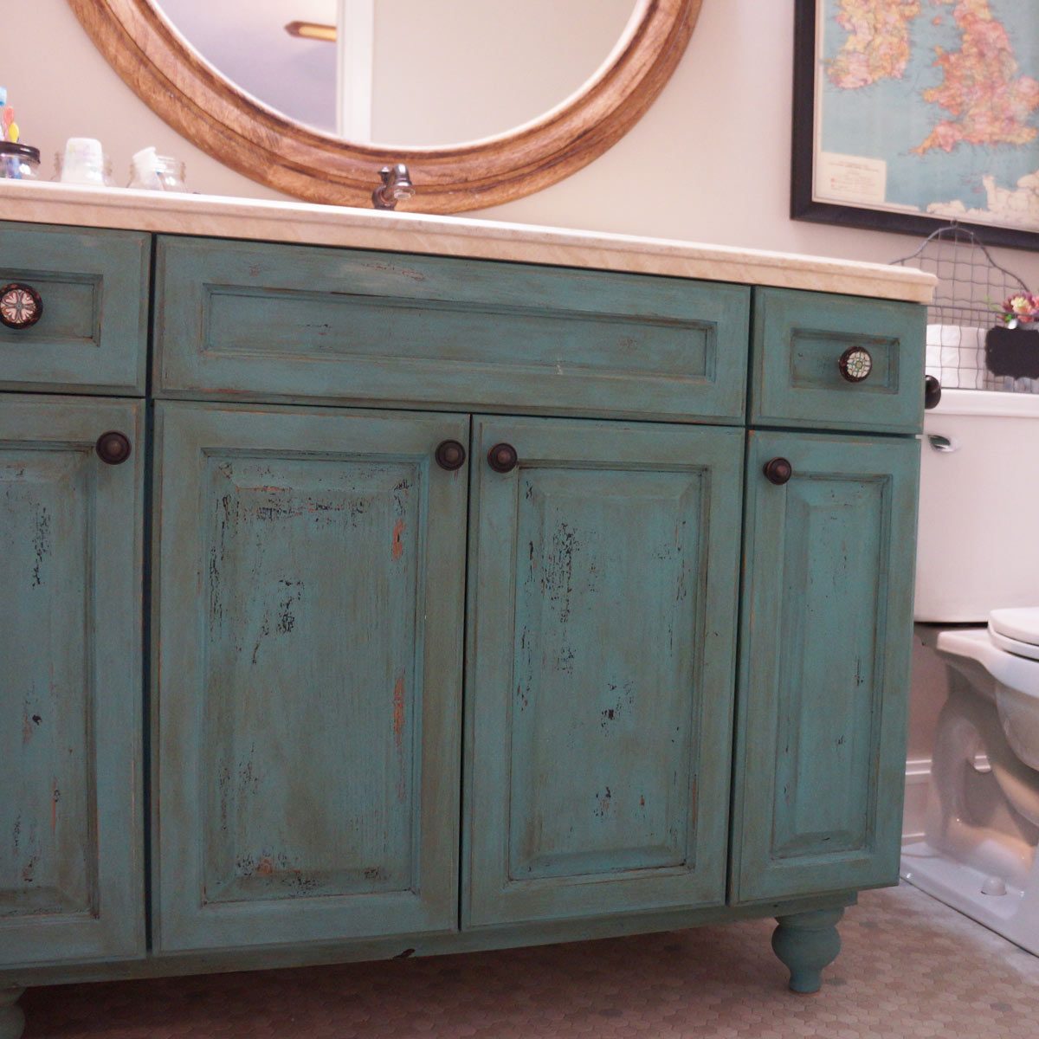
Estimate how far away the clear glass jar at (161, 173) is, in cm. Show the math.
Opposite edges: (130, 170), (185, 170)
Actual span ~ 6.8 cm
Span in pixels = 185 - 130 = 55 px
Focal length ~ 1000 px
Depth = focal length * actual span / span in pixels = 1000 * 6.8 / 55 = 123.6 cm
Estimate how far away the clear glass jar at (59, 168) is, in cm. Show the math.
Opposite edges: (52, 166), (112, 170)
Actual span ~ 7.4 cm
Span in pixels = sqrt((112 - 52)**2 + (170 - 166)**2) = 60 px
Depth = focal length * actual span / span in pixels = 1000 * 7.4 / 60 = 123.3 cm
